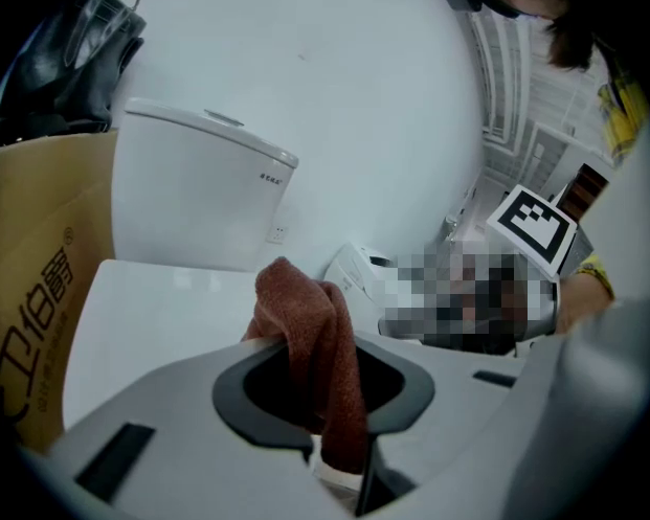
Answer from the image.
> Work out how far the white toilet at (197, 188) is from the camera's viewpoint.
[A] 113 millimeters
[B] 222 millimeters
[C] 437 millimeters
B
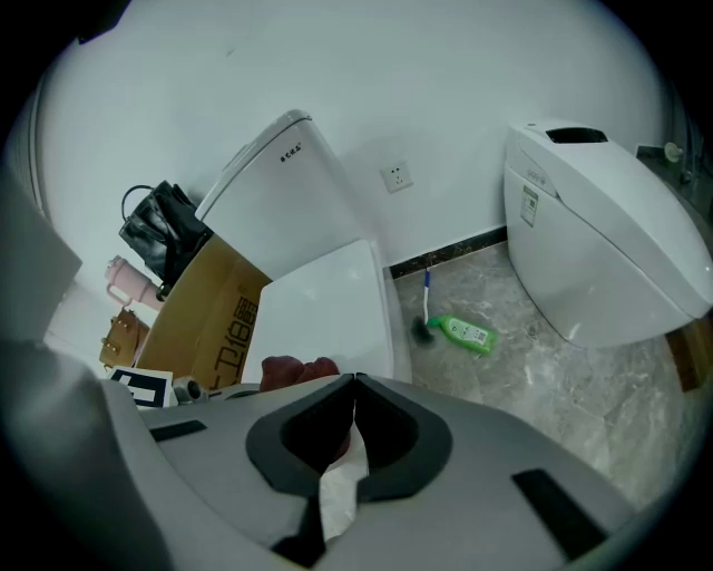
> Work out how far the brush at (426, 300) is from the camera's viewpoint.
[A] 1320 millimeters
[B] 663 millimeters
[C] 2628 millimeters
B
